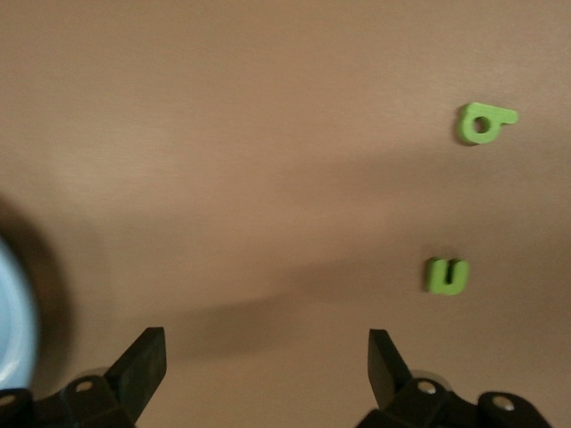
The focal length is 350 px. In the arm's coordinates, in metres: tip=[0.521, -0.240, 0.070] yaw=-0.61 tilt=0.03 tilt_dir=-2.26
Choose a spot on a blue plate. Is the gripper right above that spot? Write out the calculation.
Blue plate: pixel (19, 312)
Spot straight below the gripper: (273, 293)
Gap right in the image ≈ -0.156 m
Gap up in the image ≈ 0.000 m
Image right, in the arm's axes = (cos(yaw), sin(yaw)) = (cos(-0.61), sin(-0.61)) = (0.820, -0.573)
Image up, in the arm's axes = (-sin(yaw), cos(yaw)) = (0.573, 0.820)
Move = gap right × image right + gap up × image up = -0.156 × (0.820, -0.573) + 0.000 × (0.573, 0.820) = (-0.128, 0.089) m
New position = tip + move = (0.521, -0.240) + (-0.128, 0.089) = (0.393, -0.151) m
Length of the move = √((-0.128)² + 0.089²) = 0.156 m
Lined up (within 0.02 m)? 0.156 ≥ 0.02, so no
